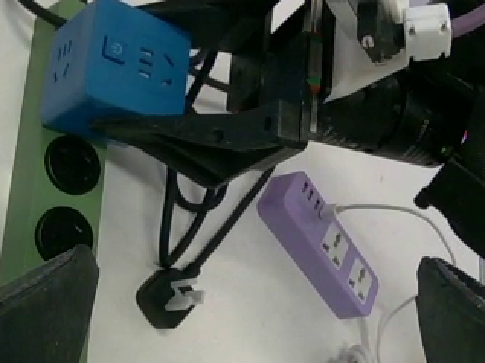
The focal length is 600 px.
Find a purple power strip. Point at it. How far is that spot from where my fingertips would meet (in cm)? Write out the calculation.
Where the fingertips would meet: at (254, 267), depth ~ 14.9 cm
Purple power strip: at (313, 237), depth ~ 53.2 cm
Ahead = object depth - fingertip depth = 53.2 - 14.9 = 38.3 cm
Right of the fingertips ~ 3.7 cm
Down from the fingertips ~ 1.9 cm
Total distance = sqrt(ahead**2 + right**2 + down**2) = sqrt(38.3**2 + 3.7**2 + 1.9**2) = 38.5 cm
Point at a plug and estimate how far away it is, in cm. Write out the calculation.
Location: (167, 298)
Edges: (152, 276), (187, 313)
Size in pixels = sqrt((187 - 152)**2 + (313 - 276)**2) = 51 px
Actual size ~ 3.4 cm
Depth = focal length * actual size / size in pixels = 600 * 3.4 / 51 = 40.0 cm
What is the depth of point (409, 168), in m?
0.779
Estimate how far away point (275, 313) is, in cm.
52.0
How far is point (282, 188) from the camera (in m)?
0.524
